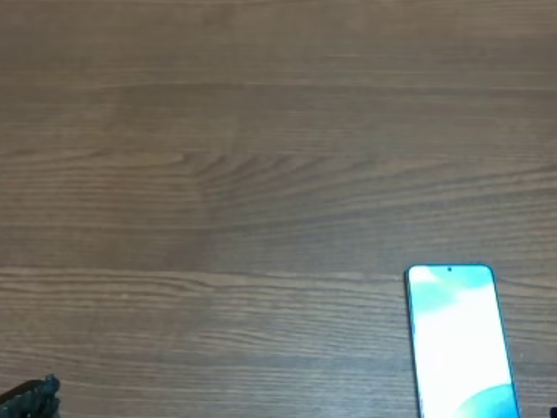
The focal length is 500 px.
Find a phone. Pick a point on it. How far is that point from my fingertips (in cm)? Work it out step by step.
Where the fingertips would meet: at (292, 409), depth ≈ 9.5 cm
Phone: at (464, 372), depth ≈ 38.9 cm
Ahead = object depth − fingertip depth = 38.9 − 9.5 = 29.4 cm
Right of the fingertips ≈ 13.3 cm
Down from the fingertips ≈ 7.5 cm
Total distance = √(ahead² + right² + down²) = √(29.4² + 13.3² + 7.5²) = 33.1 cm
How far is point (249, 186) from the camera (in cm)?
46.5
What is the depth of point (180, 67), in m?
0.527
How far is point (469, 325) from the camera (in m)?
0.405
